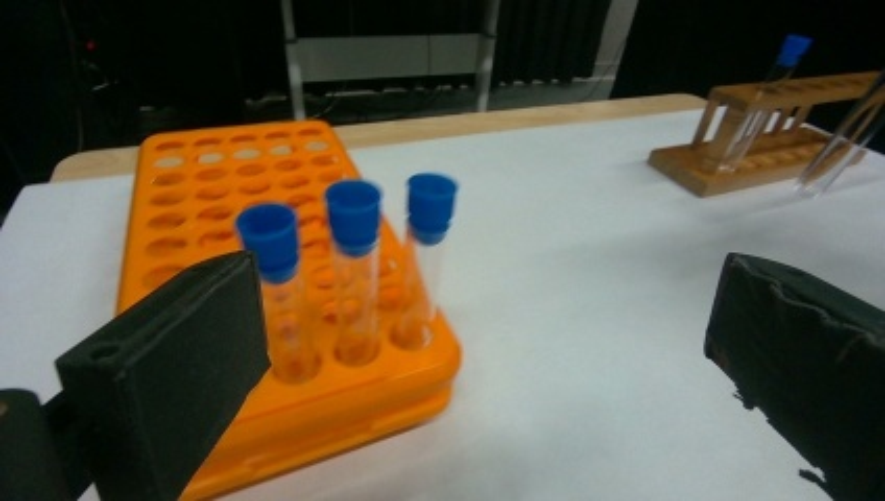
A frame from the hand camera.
I'm wondering how far the orange rack at (x=213, y=172) is from the blue-capped tube at (x=431, y=186). No need to be exact.
19 centimeters

Would you say the blue cap at (x=266, y=222) is wider than 2.5 centimeters?
No

how long is the thing, the blue cap at (x=266, y=222)
No need to be exact.
2 centimeters

